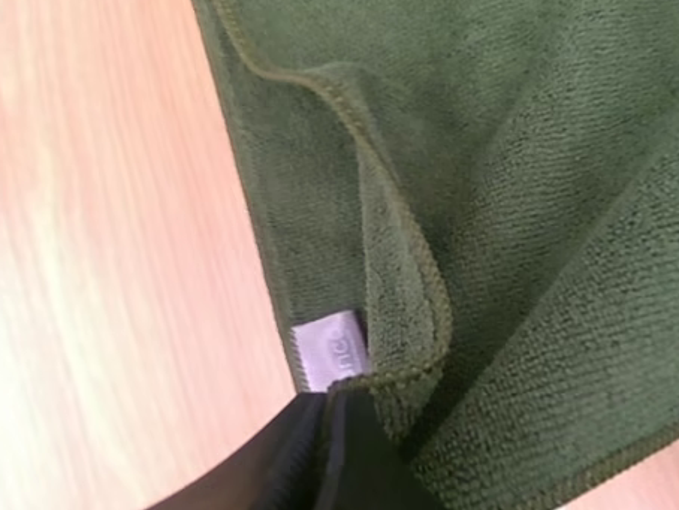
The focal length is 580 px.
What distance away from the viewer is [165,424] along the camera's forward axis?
0.238 metres

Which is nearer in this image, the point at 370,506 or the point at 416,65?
the point at 370,506

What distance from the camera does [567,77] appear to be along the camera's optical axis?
224 mm

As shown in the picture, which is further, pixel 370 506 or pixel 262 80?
pixel 262 80

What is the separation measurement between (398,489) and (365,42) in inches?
7.40

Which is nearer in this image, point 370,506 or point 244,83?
point 370,506

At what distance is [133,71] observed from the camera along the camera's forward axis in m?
0.251

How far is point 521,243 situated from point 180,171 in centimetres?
13.9

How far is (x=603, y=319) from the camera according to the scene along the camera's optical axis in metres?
0.165

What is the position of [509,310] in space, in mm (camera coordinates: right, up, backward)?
(63, -21, -212)

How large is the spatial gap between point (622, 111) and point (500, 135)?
0.048m

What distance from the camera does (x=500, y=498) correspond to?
0.153m

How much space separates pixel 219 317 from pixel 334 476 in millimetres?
156

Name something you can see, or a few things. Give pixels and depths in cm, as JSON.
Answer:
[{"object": "small white label", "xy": [329, 352], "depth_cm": 22.5}, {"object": "towel", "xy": [581, 141], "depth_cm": 21.9}]

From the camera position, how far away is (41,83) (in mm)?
258

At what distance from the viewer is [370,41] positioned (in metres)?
0.230

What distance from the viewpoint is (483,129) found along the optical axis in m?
0.234

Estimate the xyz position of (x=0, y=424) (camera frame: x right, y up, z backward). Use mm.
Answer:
(-139, -70, -250)
